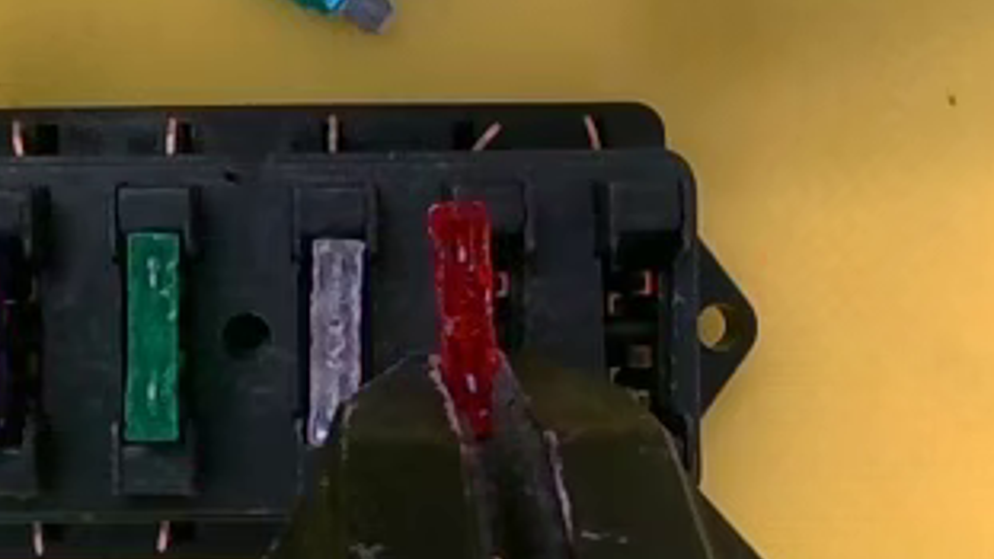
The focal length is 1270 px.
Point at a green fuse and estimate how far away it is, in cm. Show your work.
Location: (148, 250)
Opposite edges: (151, 234), (151, 442)
Apparent size = 442 - 234 = 208 px
Real size: about 2.2 cm
Distance from the camera = focal length * real size / apparent size = 1270 * 2.2 / 208 = 13.4 cm
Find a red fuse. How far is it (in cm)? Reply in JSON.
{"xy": [474, 340], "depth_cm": 9.7}
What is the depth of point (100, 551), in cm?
14.0
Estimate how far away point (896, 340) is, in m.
0.16
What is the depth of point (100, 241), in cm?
13.5
